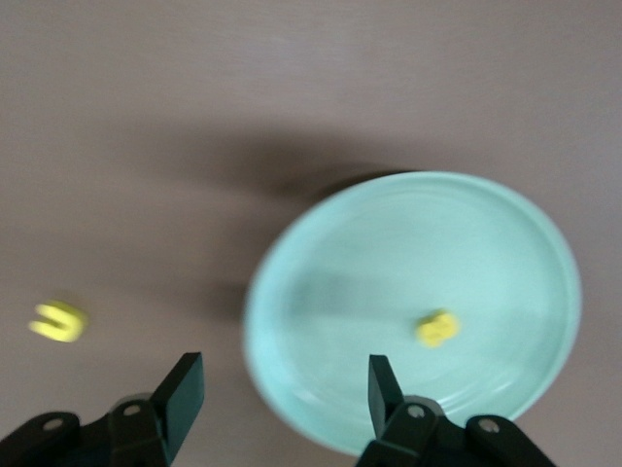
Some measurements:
**Question:** Relative to the gripper's current aim, how far over and up or down is the green plate at (x=408, y=264) (centimetres)? Reply in plain English. Don't guess: give "N/A" if it isn't shown.
**Answer:** Before approaching the green plate at (x=408, y=264), the arm must first move 7 centimetres right and 3 centimetres up.

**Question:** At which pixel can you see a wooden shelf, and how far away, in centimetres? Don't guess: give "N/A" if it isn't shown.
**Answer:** N/A

